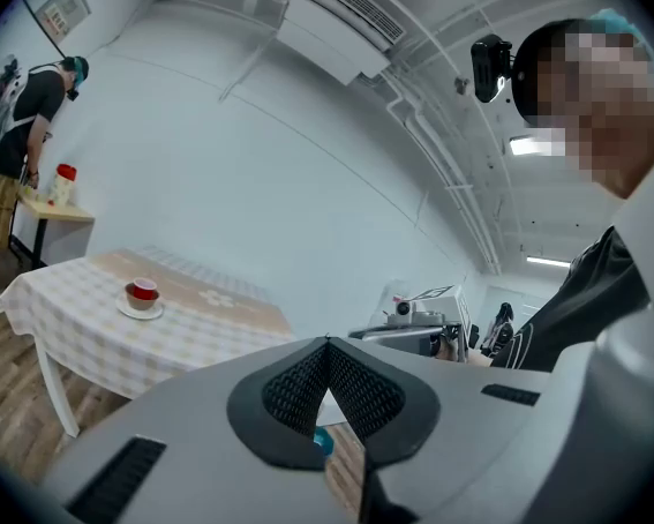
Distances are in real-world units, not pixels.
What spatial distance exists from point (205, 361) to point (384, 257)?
195.1 centimetres

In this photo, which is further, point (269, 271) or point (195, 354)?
point (269, 271)

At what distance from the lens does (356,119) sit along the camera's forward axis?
1.590 metres

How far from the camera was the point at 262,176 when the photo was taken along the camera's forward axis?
130.8cm

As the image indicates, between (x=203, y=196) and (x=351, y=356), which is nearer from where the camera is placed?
(x=351, y=356)

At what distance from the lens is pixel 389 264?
2074 mm

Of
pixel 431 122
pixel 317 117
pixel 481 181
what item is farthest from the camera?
pixel 481 181

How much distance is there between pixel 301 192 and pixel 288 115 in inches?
29.94

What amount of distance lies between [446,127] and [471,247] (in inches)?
104.83

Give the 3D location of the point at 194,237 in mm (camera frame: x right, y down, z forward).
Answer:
(-1028, -180, 1150)

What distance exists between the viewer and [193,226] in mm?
1136

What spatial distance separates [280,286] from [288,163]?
110.5cm

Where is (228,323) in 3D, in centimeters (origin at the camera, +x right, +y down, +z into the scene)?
(-39.6, 25.5, 63.9)

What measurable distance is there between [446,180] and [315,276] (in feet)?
6.689

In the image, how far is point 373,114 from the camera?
1.671 meters

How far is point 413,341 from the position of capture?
0.149 metres

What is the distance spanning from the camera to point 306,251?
5.194 ft

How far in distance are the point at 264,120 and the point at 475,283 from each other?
5.104 metres

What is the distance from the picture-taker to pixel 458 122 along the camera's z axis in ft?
5.186

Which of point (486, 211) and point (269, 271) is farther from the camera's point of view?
point (486, 211)

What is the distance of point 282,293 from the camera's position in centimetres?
153.5

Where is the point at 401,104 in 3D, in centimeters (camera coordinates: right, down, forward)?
(81.1, -167.6, 136.5)

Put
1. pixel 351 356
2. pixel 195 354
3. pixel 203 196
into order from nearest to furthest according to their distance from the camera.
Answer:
1. pixel 351 356
2. pixel 195 354
3. pixel 203 196
